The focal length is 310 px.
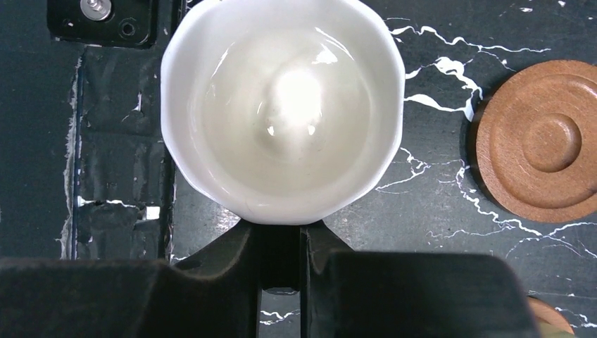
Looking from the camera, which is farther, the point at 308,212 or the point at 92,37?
the point at 92,37

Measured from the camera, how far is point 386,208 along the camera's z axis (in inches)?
8.58

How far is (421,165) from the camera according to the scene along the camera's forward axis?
8.47 inches

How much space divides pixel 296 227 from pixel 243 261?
1.42 inches

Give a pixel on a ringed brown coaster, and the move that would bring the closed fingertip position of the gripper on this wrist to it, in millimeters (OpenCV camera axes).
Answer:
(542, 145), offset (177, -36, 60)

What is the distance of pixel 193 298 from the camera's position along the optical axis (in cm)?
4.6

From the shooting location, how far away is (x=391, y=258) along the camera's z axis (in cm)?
3.3

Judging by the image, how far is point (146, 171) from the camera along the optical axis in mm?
218

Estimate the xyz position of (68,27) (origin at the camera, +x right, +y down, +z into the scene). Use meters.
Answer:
(-0.157, -0.098, 0.205)

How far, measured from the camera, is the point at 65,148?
8.41 inches

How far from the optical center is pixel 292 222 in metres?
0.106

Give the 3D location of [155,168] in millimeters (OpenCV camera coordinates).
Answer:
(-103, -3, 217)

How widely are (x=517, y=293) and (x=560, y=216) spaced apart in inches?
9.28

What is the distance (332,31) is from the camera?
0.344 feet

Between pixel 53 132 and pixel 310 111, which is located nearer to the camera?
pixel 310 111

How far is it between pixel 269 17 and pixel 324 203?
0.220 feet

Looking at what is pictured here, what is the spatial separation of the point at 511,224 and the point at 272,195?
20.1 cm
